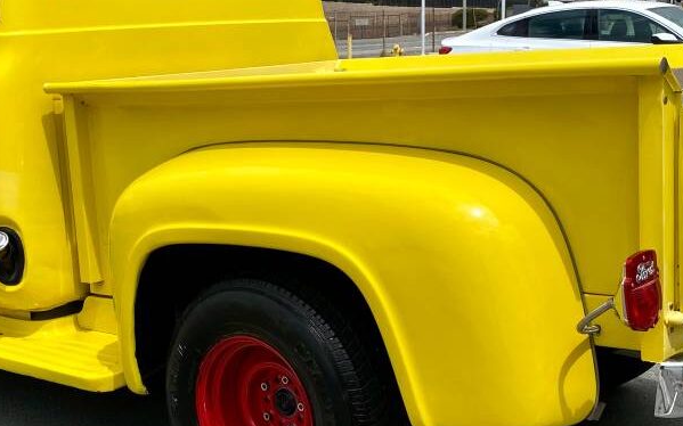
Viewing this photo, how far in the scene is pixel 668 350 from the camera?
3035 mm

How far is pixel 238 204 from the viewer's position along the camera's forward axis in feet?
11.1

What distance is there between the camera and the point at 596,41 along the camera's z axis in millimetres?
14902

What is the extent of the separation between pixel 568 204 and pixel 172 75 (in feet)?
6.36

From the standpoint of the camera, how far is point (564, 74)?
9.37ft

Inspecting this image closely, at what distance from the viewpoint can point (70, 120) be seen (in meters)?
4.04

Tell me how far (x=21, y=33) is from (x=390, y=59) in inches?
58.7

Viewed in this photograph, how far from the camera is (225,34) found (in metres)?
5.02

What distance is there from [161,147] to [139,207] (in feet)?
0.86

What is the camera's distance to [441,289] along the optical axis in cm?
301

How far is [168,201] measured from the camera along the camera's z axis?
3.54 m

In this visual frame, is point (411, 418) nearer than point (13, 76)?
Yes

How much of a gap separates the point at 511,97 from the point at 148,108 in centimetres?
129

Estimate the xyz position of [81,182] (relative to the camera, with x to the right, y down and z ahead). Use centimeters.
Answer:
(-91, -11, 409)

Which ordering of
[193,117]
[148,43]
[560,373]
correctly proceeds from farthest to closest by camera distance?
1. [148,43]
2. [193,117]
3. [560,373]

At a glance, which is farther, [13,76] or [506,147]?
[13,76]

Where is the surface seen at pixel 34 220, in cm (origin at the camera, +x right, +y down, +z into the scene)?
(-109, 3, 414)

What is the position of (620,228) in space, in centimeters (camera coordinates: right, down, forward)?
(71, 4, 301)

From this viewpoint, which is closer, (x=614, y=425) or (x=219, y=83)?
(x=219, y=83)

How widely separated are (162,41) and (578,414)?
2427mm

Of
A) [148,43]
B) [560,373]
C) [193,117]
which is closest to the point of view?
[560,373]

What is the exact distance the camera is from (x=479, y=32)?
16365mm

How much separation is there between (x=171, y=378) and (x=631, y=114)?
1.69 m
